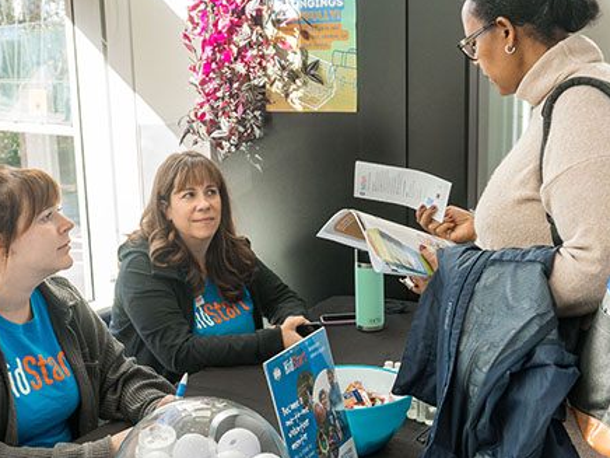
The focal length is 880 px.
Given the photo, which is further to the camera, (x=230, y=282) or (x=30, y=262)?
(x=230, y=282)

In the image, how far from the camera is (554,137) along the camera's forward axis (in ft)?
5.05

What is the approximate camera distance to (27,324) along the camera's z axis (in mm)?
1885

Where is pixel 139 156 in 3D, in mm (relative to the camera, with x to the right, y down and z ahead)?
(-656, -286, 3479)

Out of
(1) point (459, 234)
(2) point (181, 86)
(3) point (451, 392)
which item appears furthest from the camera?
(2) point (181, 86)

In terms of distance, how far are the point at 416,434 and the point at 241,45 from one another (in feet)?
5.22

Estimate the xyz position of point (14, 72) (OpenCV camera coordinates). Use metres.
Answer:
(-1.07, -0.57, 3.24)

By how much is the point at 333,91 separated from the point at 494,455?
5.56ft

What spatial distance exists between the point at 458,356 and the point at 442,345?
0.05 metres

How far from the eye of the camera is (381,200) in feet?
8.70

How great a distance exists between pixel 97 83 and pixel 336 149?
1.10 m

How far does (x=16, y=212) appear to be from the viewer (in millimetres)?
1835

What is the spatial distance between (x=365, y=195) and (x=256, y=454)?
1321 mm

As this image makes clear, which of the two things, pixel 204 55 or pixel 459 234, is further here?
pixel 204 55

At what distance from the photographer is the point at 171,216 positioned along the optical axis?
2462 millimetres

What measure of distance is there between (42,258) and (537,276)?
3.31 feet

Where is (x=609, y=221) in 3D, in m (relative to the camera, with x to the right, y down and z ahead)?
(0.49, -0.01, 1.44)

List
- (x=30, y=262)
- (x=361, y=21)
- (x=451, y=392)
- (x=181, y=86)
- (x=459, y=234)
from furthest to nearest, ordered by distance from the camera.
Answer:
1. (x=181, y=86)
2. (x=361, y=21)
3. (x=459, y=234)
4. (x=30, y=262)
5. (x=451, y=392)

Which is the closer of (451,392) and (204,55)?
(451,392)

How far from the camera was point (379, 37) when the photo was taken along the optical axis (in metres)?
2.80

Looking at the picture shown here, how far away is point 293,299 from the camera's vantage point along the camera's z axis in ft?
8.69

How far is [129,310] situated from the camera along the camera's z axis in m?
2.37

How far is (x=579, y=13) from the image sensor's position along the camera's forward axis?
1.68 meters
